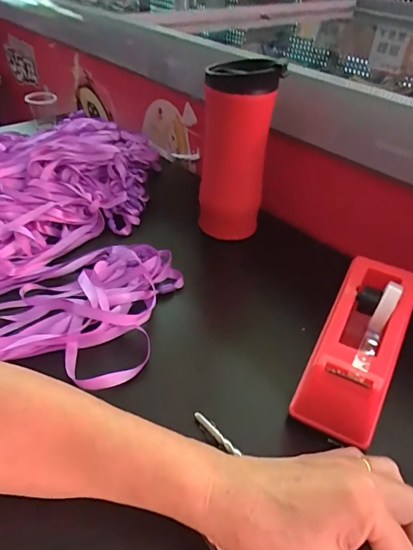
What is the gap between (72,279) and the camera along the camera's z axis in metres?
0.449

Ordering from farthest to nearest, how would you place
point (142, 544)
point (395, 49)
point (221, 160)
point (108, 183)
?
point (395, 49)
point (108, 183)
point (221, 160)
point (142, 544)

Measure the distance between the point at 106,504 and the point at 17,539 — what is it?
0.055 metres

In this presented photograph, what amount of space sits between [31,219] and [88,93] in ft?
1.749

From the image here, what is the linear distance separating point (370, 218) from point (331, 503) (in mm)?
400

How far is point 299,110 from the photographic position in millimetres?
483

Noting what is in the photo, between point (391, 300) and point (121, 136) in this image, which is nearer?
point (391, 300)

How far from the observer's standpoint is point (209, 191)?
0.503 m

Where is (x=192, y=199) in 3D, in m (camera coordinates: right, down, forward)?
(-0.023, -0.123, 0.696)

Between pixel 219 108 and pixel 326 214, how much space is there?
23.4 centimetres

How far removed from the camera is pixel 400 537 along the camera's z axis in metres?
0.229

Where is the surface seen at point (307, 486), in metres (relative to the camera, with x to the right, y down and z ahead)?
(0.055, 0.116, 0.234)

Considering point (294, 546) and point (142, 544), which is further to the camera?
point (142, 544)

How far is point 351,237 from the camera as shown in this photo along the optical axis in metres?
0.584

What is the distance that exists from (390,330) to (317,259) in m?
0.274

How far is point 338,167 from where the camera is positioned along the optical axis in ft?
1.704

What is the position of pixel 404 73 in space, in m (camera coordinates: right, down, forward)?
(1.081, -1.104, 2.335)

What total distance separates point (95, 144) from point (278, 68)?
267mm

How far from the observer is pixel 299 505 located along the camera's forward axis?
22.7 cm

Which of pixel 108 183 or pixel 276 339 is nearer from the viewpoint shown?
pixel 108 183

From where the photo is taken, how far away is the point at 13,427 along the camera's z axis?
0.843 feet

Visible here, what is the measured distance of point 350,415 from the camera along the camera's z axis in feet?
0.981

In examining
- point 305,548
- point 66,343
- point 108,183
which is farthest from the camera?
point 108,183
